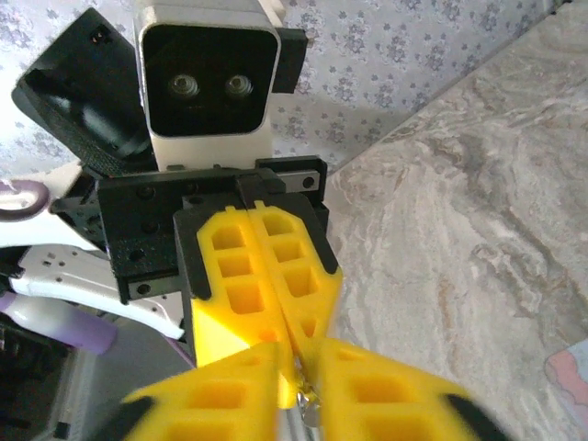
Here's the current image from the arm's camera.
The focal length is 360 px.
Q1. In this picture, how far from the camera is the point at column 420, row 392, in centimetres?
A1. 6.5 cm

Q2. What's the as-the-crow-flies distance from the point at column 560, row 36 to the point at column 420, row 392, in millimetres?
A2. 724 mm

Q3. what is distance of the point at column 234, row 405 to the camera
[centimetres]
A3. 7.2 cm

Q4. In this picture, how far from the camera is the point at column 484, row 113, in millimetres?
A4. 568 mm

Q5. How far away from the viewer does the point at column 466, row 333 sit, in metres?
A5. 0.399 m

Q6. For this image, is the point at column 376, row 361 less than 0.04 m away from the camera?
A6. nope

